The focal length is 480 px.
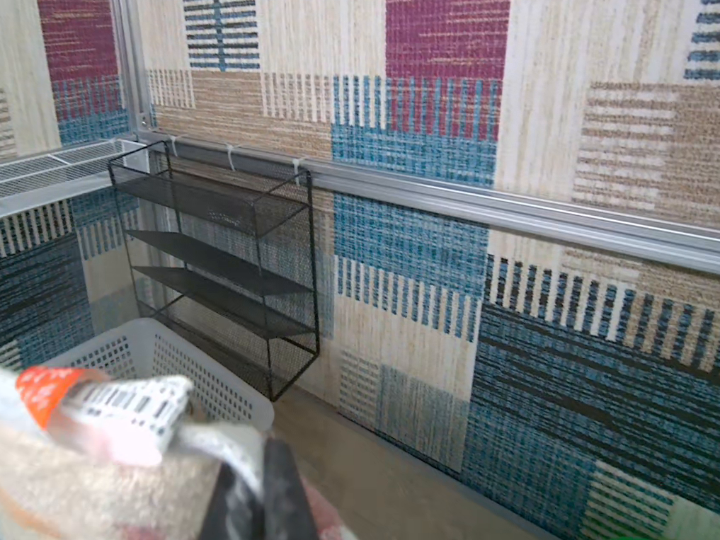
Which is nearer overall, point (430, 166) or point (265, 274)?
point (430, 166)

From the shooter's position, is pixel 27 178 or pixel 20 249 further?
pixel 20 249

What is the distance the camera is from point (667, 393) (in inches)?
22.97

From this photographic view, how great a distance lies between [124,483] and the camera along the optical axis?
0.10 m

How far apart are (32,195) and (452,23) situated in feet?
2.03

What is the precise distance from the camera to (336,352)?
2.642 feet

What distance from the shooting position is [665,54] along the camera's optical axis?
45.2 cm

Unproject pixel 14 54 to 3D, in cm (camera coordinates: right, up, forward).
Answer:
(-52.9, 30.9, 61.3)

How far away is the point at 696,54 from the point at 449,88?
202 millimetres

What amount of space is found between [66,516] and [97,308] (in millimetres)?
883

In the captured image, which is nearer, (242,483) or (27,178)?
(242,483)

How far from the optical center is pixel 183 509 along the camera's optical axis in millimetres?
105

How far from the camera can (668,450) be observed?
23.83 inches

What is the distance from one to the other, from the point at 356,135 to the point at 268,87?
154 millimetres

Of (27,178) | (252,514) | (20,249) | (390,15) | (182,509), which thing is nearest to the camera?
(252,514)

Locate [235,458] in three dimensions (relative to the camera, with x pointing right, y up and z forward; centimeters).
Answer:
(-2.3, -3.2, 8.8)

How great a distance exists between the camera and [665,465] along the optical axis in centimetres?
61.4

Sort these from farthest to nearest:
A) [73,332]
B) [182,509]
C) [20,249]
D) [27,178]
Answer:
[73,332]
[20,249]
[27,178]
[182,509]

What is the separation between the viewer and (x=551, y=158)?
534 mm

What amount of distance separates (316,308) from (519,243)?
301 millimetres

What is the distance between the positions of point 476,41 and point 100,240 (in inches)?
28.18

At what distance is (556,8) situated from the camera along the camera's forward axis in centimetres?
46.9

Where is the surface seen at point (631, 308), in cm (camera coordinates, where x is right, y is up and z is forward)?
(26.4, -3.1, 56.5)
